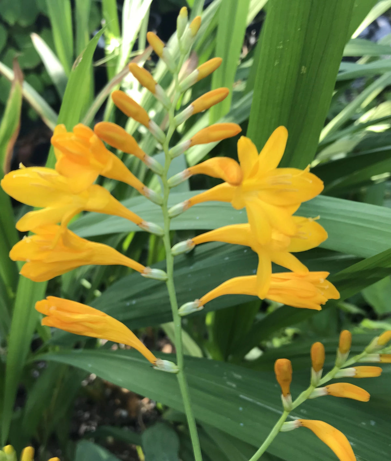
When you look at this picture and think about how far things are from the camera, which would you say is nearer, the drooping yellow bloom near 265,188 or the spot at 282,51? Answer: The drooping yellow bloom near 265,188 is nearer the lens.
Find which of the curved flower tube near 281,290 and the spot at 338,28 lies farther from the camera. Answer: The spot at 338,28, it's more distant.
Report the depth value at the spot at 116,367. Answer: It's 200 mm away.
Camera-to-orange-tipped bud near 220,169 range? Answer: Looks like 120 mm.
